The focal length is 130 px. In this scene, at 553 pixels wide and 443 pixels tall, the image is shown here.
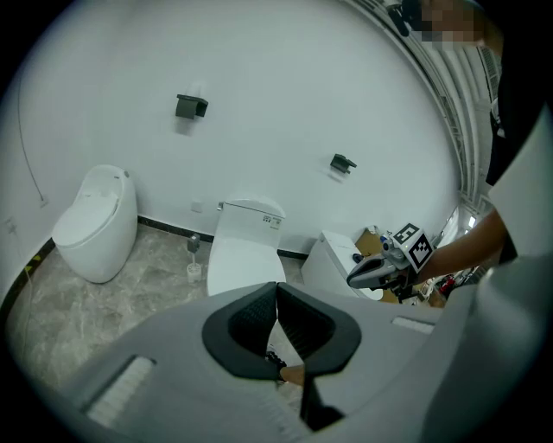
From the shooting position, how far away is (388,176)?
1.088 meters

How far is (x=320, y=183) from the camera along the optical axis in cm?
104.6

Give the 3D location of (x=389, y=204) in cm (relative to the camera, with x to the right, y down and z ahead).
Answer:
(136.9, -17.7, 128.7)

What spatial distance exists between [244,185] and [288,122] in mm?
551

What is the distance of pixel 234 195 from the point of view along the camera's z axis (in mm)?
711

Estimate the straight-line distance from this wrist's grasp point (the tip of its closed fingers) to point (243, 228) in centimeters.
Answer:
67.2

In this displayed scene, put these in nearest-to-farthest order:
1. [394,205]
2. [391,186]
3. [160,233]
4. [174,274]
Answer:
[174,274]
[160,233]
[391,186]
[394,205]

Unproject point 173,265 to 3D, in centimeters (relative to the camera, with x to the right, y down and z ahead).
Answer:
(-79.2, 35.5, 82.0)

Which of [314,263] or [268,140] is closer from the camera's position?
[268,140]

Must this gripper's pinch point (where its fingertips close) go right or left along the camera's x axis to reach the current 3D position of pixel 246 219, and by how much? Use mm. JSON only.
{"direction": "left", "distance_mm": 178}

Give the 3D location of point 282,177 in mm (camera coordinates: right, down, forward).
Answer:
(45, -318, 974)

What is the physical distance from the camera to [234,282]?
483 mm

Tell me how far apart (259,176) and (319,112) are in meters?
0.651

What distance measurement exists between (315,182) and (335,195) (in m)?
0.244

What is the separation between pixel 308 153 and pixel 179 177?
1002mm

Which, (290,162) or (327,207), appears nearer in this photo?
(290,162)

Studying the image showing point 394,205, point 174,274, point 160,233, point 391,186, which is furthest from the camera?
point 394,205

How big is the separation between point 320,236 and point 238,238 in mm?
739

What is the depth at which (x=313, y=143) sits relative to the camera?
868mm

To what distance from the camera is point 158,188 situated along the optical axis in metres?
0.836

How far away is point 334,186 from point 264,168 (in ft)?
2.049

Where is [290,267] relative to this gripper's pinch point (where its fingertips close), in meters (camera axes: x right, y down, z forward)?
(0.145, 0.460, 1.212)

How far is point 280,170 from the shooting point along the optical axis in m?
0.944

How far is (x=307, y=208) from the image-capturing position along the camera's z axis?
1.144m

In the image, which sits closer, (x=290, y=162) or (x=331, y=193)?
(x=290, y=162)

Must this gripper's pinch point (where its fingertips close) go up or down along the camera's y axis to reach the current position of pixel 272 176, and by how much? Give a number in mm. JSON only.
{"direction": "up", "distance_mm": 379}

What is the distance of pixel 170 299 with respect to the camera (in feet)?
2.027
